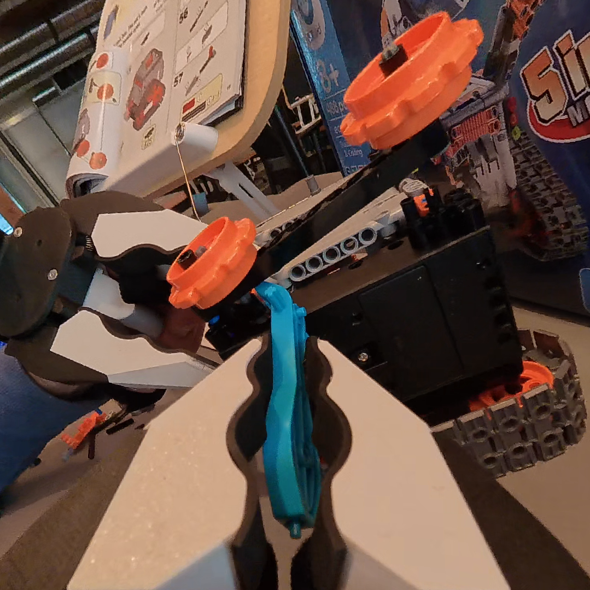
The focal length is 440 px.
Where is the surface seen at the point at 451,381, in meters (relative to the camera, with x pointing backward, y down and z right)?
(-0.160, 0.033, 0.058)

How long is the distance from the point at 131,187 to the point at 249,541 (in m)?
0.407

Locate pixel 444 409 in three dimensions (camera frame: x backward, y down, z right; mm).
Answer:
(-165, 46, 58)

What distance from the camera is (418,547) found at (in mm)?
63

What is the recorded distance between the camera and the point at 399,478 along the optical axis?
0.252ft

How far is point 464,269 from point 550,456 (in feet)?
0.266

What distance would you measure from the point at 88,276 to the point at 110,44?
0.379 m

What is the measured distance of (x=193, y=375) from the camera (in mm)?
185

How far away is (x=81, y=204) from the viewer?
244 mm

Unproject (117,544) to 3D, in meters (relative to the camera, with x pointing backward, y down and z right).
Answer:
(-0.062, 0.039, -0.028)

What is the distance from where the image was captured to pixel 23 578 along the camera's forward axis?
57 mm

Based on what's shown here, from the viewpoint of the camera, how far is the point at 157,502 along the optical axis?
71 mm

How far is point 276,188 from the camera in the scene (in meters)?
3.229

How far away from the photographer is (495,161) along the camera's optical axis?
0.792 feet

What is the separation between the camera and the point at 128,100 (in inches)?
17.59
